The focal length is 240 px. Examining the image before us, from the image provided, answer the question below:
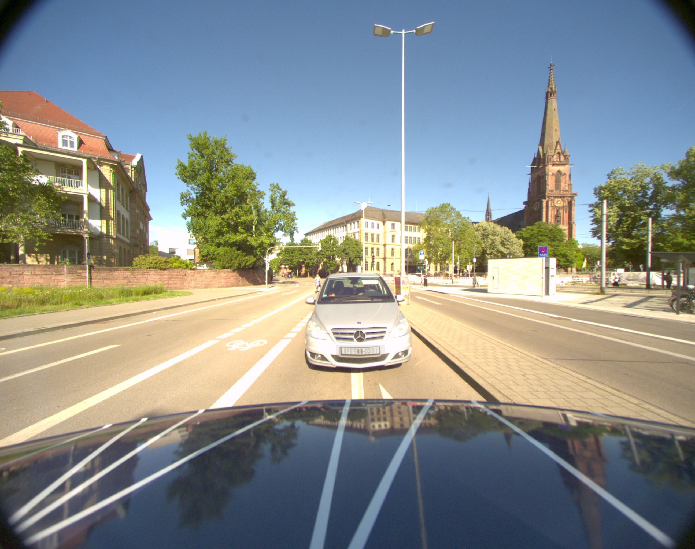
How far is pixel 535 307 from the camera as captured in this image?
40.9 ft

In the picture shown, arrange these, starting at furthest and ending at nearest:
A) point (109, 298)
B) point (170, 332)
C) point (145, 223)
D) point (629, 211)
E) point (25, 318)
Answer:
point (145, 223), point (629, 211), point (109, 298), point (25, 318), point (170, 332)

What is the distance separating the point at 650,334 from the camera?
6.96 meters

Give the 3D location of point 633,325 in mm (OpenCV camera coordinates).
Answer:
(9646, 1616, 8273)

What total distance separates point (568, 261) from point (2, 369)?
10317cm

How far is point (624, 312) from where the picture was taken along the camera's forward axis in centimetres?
1069

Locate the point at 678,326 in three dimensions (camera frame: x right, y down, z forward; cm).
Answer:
(1067, 160, 791)

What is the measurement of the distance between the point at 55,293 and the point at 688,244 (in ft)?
216

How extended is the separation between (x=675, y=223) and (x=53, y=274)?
78.8 metres

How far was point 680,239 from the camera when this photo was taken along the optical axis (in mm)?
34416

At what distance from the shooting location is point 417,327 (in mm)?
6963

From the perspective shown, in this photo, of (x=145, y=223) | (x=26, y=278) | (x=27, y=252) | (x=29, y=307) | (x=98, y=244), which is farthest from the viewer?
(x=145, y=223)

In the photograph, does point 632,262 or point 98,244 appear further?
point 632,262

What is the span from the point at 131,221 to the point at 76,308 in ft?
123

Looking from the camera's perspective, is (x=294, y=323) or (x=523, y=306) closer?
(x=294, y=323)

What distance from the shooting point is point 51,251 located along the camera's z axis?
27.2 metres

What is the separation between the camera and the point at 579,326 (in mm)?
8185

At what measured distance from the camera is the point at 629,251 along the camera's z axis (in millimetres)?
40572

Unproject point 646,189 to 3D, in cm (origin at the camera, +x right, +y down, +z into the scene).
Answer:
(5280, -1556, 4330)

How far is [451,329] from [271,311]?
8.34 m

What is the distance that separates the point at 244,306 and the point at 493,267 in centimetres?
1872

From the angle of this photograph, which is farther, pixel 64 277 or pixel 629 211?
pixel 629 211

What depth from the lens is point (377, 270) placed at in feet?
262
